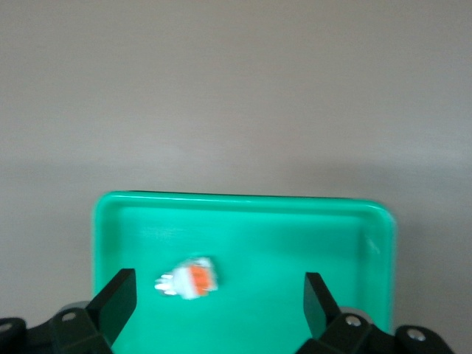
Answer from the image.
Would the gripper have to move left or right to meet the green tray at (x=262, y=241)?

Right.

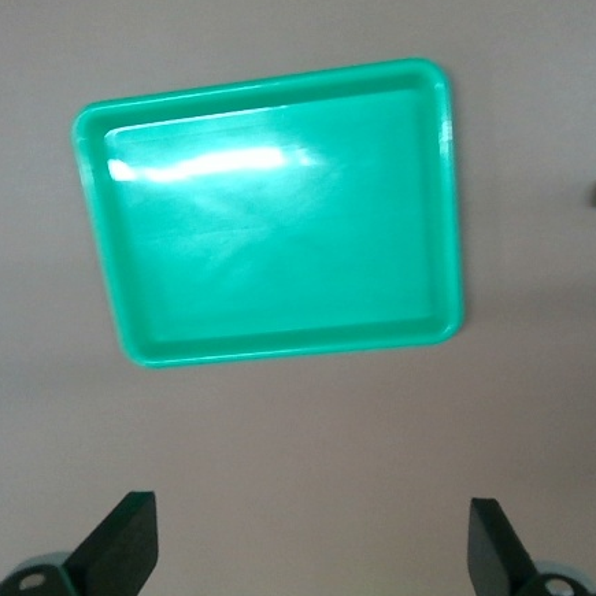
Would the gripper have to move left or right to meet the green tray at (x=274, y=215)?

Left.

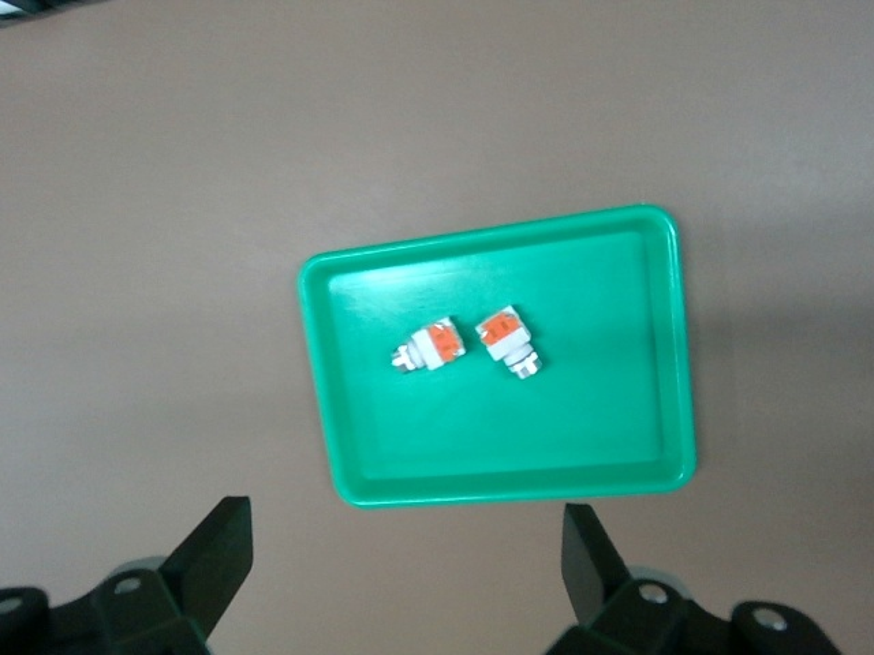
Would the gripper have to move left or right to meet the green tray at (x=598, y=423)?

Right.

